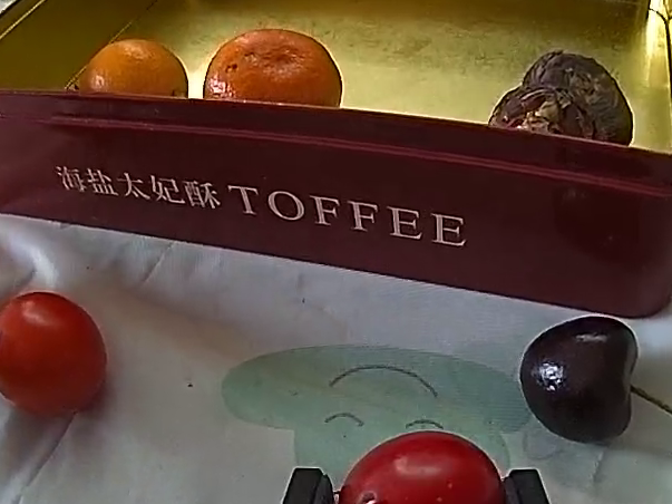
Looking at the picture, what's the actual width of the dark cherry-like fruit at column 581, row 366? It's about 24 millimeters across.
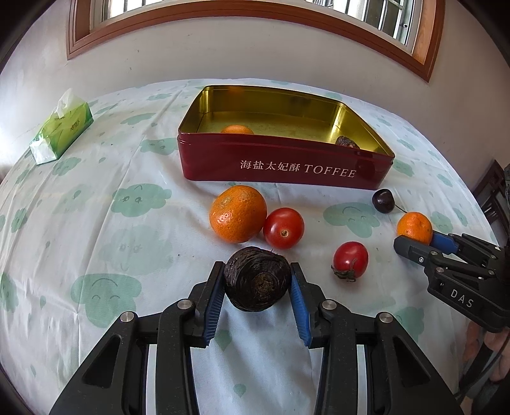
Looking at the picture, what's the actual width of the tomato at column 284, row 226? It's about 30 millimeters across.
